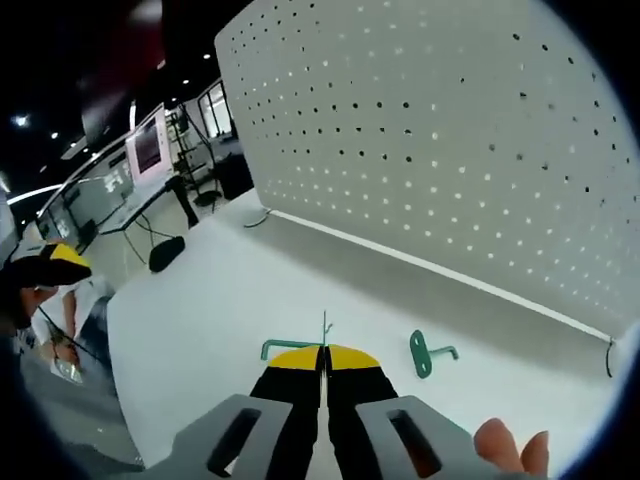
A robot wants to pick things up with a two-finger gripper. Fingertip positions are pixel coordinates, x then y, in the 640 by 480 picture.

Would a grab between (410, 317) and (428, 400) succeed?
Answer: Yes

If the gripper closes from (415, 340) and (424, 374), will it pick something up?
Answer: No

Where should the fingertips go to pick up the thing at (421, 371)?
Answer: [[403, 360], [434, 353]]

